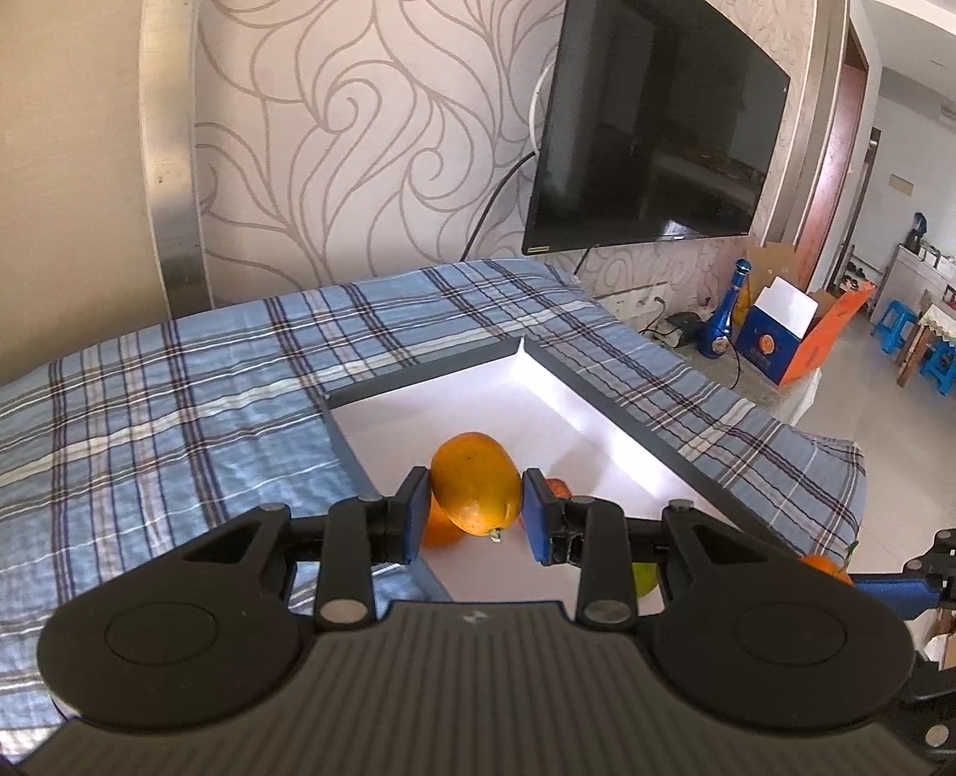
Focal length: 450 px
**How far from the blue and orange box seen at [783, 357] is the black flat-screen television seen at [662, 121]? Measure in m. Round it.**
0.84

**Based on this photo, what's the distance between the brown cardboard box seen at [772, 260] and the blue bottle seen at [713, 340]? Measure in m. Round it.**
0.47

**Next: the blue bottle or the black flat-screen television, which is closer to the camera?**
black flat-screen television

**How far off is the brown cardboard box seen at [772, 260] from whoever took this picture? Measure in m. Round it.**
1.26

